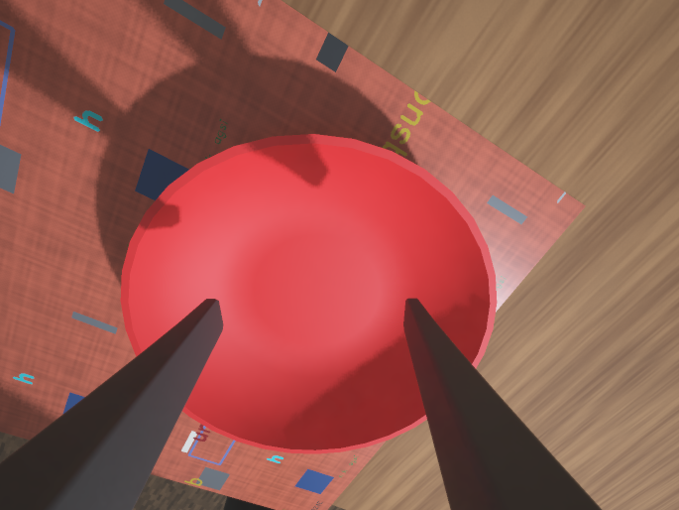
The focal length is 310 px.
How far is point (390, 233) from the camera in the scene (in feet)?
0.481

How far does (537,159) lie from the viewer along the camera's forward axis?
0.142m

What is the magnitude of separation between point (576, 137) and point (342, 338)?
0.494 feet

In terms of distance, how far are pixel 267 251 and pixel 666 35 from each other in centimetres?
19.4

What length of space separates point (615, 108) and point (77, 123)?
0.765 ft

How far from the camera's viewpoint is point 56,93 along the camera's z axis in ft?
0.417

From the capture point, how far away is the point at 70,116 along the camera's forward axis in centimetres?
13.0

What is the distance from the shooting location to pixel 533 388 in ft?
0.651

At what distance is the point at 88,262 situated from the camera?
15.6 centimetres

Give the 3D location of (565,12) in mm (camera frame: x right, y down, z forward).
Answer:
(90, -97, 120)

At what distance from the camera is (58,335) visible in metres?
0.172

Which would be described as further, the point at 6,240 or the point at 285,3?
the point at 6,240

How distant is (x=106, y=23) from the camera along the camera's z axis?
0.118 meters

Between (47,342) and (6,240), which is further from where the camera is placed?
(47,342)

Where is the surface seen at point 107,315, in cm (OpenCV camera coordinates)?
(-12.4, 3.2, 16.8)

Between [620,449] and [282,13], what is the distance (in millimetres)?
343

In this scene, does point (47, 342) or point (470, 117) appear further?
point (47, 342)
